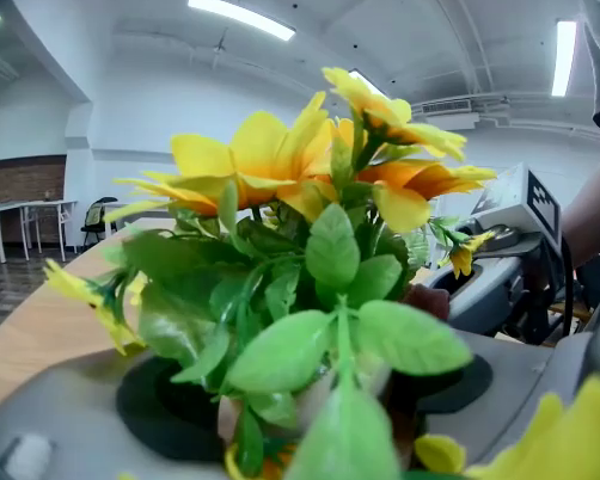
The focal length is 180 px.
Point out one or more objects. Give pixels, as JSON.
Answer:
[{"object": "white pot", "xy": [318, 398]}]

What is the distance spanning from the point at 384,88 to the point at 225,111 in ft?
9.352

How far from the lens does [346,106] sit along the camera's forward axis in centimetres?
309.2

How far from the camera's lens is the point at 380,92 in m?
2.165

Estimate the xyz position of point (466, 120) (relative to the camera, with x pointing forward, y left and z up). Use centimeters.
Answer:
(200.1, -283.5, 209.9)

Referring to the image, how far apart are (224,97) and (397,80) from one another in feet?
9.780

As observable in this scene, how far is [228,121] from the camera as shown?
2.542 meters

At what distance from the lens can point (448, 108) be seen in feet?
6.609

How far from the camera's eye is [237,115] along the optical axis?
2.573 m

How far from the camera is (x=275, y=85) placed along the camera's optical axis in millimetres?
2677

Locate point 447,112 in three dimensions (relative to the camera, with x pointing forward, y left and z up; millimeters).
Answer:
(2095, -2475, 2196)

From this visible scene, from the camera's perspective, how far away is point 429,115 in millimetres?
2356

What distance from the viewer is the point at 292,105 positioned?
2962 mm

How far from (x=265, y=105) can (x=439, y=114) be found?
307.3 centimetres
